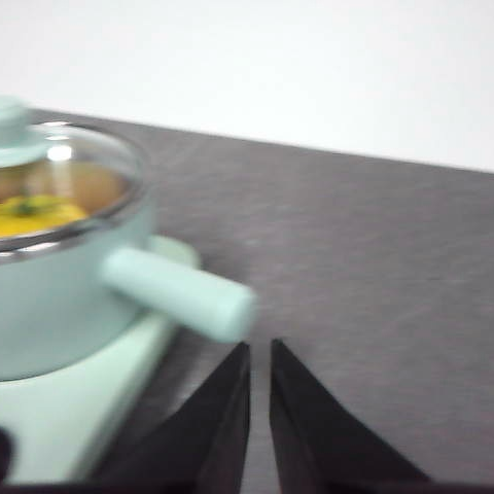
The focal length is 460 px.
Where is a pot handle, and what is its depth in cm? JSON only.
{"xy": [207, 303], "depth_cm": 23.2}
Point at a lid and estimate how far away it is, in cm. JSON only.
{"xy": [10, 182], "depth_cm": 32.5}
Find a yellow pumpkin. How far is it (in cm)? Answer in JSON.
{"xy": [18, 215], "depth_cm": 30.9}
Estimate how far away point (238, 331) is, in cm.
24.0
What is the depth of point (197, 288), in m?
0.237
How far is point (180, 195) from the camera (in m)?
0.577
